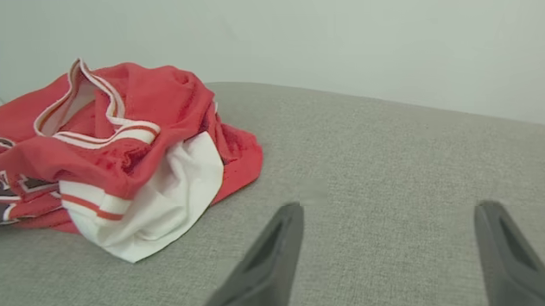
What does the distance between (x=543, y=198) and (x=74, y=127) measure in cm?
35.9

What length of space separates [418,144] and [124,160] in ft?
0.76

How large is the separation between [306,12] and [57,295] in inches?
20.25

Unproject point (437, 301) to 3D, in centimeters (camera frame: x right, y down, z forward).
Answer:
(8.8, 8.1, 20.9)

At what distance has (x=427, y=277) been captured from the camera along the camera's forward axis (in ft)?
0.73

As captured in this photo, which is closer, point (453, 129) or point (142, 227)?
point (142, 227)

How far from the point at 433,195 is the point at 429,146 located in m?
0.08

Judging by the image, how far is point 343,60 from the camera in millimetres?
651

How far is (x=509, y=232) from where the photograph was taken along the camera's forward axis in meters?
0.08

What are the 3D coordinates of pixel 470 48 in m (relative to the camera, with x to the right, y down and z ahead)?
(0.282, -0.156, 0.576)

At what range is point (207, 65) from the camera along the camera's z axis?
73.2cm

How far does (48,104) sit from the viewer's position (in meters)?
0.40

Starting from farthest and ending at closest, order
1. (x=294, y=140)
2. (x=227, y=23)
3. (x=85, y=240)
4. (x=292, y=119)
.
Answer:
(x=227, y=23) > (x=292, y=119) > (x=294, y=140) > (x=85, y=240)

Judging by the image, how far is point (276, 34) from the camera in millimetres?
672

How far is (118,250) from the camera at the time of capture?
0.855ft

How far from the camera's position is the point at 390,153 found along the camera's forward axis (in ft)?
1.13

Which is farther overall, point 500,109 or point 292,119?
point 500,109

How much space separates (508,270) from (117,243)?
229 mm

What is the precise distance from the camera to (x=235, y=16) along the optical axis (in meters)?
0.69

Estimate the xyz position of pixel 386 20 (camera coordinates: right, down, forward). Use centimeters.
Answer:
(16.3, -19.3, 60.6)

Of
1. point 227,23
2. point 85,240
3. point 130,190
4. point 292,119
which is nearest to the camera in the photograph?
point 130,190

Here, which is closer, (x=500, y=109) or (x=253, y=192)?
(x=253, y=192)

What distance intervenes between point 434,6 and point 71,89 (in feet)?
1.48
